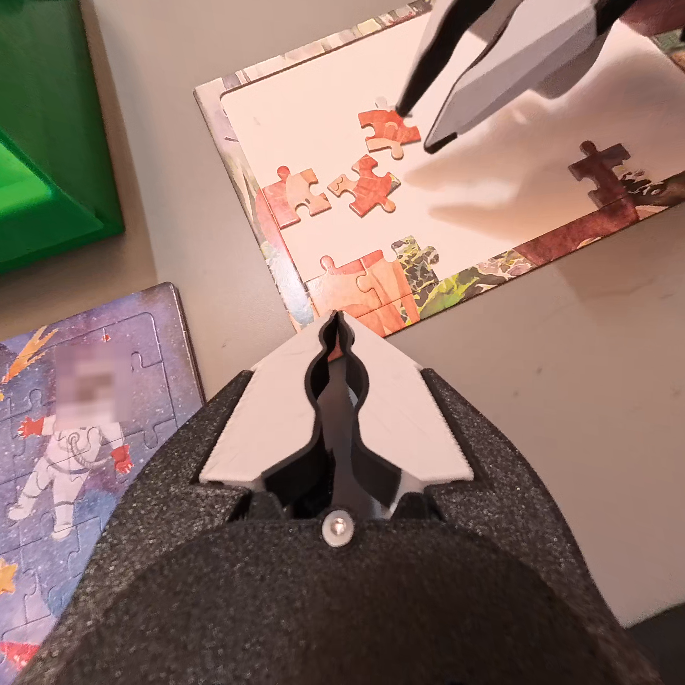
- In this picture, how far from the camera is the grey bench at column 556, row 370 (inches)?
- 5.7 inches
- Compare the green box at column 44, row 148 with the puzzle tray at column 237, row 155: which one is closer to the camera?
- the green box
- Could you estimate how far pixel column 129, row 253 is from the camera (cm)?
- 17.5 centimeters
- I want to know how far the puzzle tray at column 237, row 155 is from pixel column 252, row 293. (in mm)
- 98 millimeters
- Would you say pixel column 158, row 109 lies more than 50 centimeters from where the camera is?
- no
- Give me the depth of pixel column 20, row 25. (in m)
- 0.140 meters
